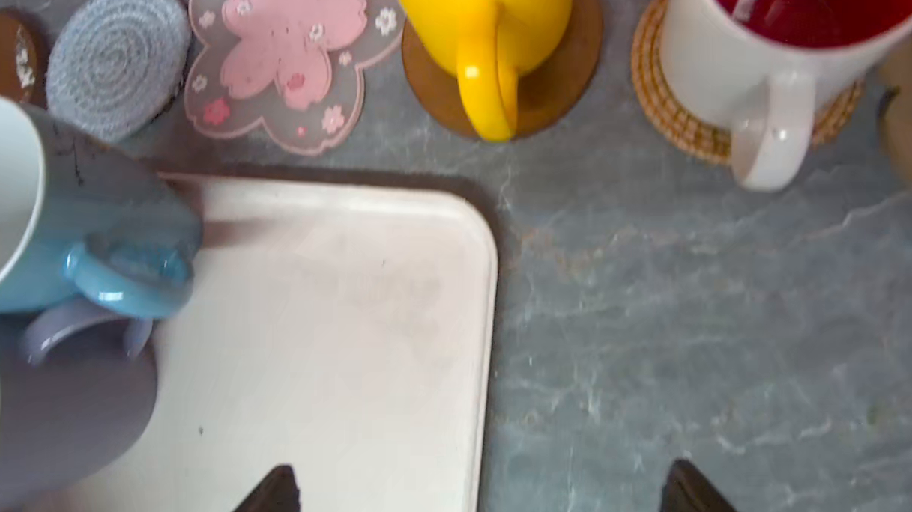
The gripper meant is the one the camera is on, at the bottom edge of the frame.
(1) Say whether the arm needs to shift left or right to align with the brown disc coaster at (580, 39). Format: JSON
Solution: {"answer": "right"}
(2) By how much, and which way, is the wicker coaster at (650, 84) off to the side of the gripper, in centimetres? Format: JSON Use signs: + is right.
Solution: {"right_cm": 8.9}
(3) The wicker coaster at (650, 84): still ahead of the fingertips after they advance 43 cm in the direction they face? Format: JSON
Solution: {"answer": false}
(4) what's the forward distance to the brown disc coaster at (580, 39) from the fingertips along the approach axis
Report lengths in centimetres. Format: JSON
Solution: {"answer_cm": 21.3}
